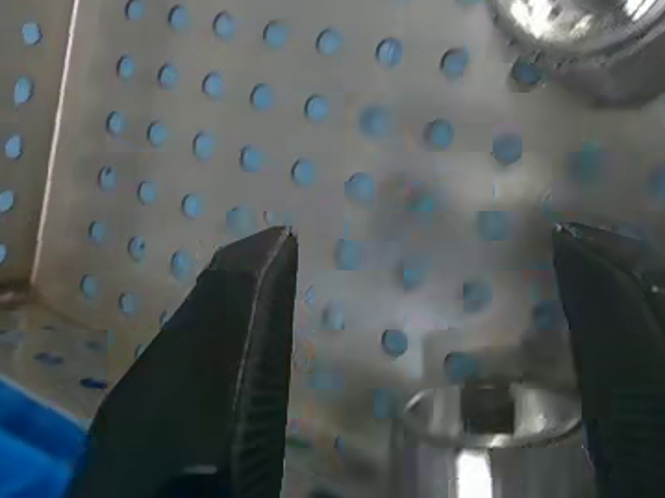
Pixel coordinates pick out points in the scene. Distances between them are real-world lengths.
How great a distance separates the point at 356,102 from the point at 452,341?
0.177 ft

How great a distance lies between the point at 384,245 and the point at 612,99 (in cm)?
5.4

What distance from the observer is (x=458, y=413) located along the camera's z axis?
13.0 cm

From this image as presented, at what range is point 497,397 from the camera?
13.2 centimetres

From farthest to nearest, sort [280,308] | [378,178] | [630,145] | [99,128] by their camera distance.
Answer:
[99,128]
[378,178]
[630,145]
[280,308]

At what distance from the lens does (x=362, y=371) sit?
6.25 inches

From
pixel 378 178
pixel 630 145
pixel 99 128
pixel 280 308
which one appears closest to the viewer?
pixel 280 308

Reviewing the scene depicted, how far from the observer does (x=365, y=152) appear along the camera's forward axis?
15.5 cm

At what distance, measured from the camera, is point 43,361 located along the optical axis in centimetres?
16.8

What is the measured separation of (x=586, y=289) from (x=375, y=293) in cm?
6.1

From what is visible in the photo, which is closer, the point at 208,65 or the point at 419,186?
the point at 419,186

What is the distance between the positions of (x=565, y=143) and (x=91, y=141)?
0.396ft

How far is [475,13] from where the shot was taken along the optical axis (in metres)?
0.141

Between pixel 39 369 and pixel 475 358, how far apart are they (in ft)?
0.312

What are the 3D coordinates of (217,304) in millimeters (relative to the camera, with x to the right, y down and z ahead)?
(-13, 6, 81)

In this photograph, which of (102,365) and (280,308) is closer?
(280,308)

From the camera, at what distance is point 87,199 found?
0.632ft

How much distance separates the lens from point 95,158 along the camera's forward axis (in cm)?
19.0

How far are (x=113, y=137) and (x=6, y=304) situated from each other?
52 millimetres

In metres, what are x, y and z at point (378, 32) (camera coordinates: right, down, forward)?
(0.010, -0.046, 0.151)

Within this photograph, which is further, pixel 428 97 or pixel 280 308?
pixel 428 97

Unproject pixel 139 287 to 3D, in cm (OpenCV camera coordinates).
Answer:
(-4.8, 1.0, 18.6)

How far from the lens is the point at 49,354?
0.173 metres
